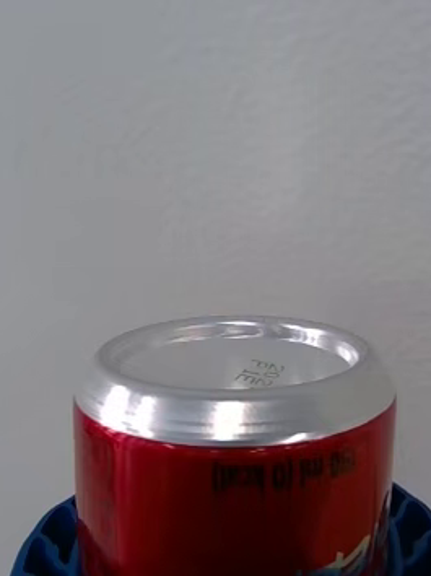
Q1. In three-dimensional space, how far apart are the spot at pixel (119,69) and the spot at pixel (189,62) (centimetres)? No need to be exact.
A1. 2 cm

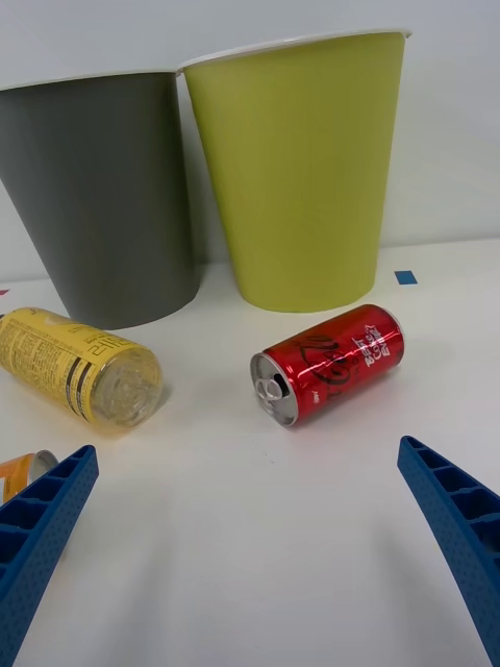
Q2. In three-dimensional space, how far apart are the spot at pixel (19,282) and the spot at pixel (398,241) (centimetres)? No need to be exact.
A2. 53 cm

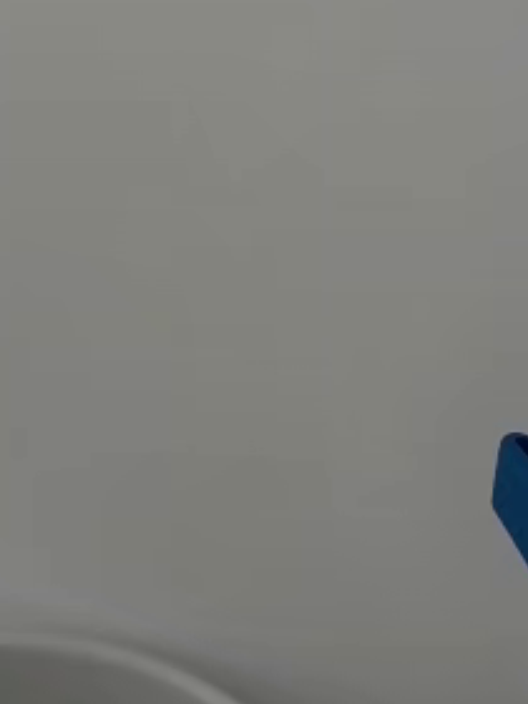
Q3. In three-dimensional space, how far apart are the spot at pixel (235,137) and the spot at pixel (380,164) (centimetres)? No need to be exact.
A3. 5 cm

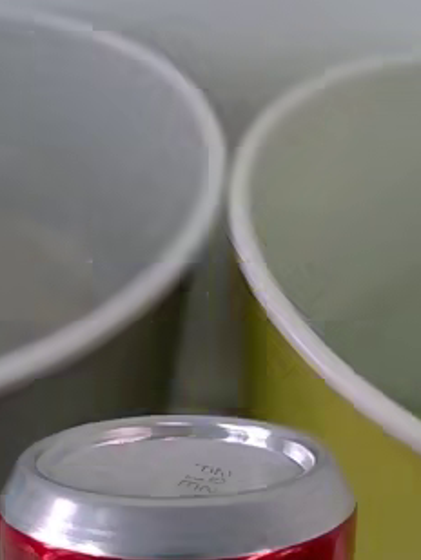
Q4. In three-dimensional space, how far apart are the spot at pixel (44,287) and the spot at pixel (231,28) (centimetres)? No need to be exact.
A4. 15 cm

